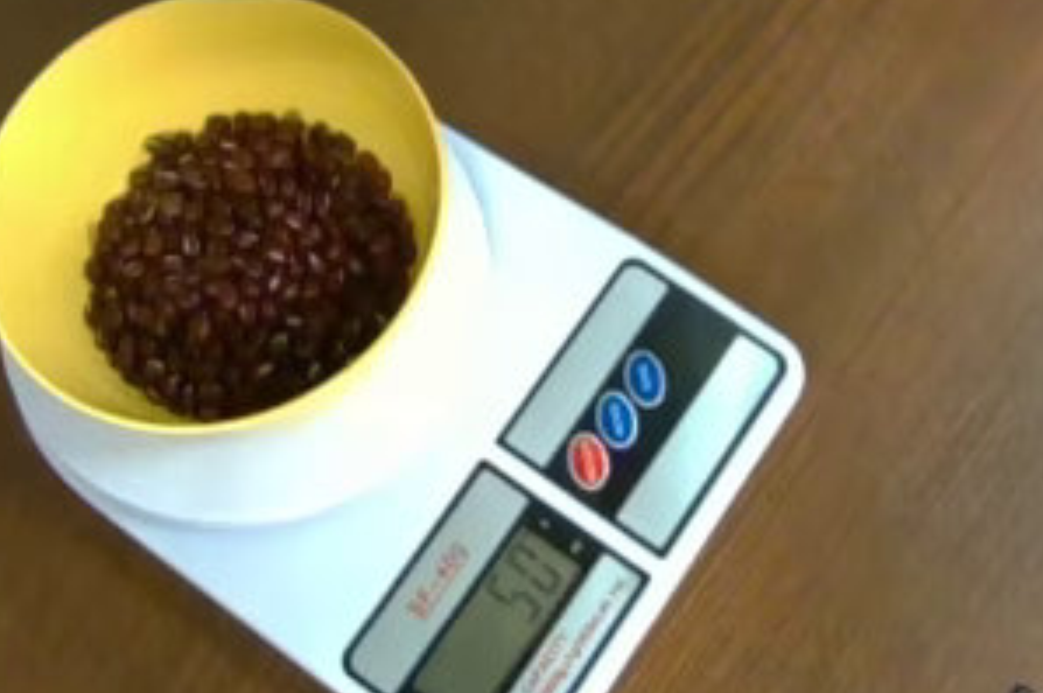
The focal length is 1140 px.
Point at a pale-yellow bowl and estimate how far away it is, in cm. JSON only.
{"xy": [218, 50], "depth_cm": 31.4}
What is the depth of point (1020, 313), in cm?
33.7
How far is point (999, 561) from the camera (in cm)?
31.5
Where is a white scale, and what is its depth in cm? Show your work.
Location: (498, 498)
Edge pixels: (244, 620), (545, 185)
Span in the image = sqrt((545 - 244)^2 + (620 - 185)^2) = 529 px
Physical span ≈ 15.1 cm
Distance from the camera = focal length * physical span / span in the image = 1140 * 15.1 / 529 = 32.5 cm
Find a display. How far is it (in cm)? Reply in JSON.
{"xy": [512, 603], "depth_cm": 30.7}
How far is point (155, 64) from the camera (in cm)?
31.2
